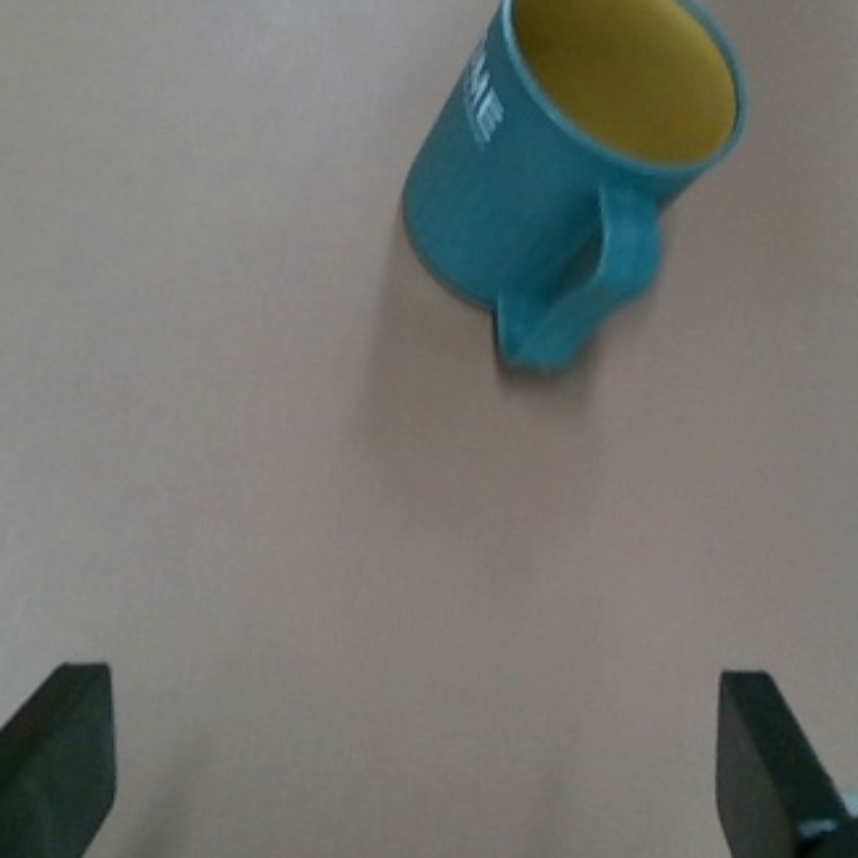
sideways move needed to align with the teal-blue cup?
right 2 inches
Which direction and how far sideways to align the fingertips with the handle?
right 1 inch
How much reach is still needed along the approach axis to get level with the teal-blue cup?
around 8 inches
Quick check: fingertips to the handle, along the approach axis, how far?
around 6 inches
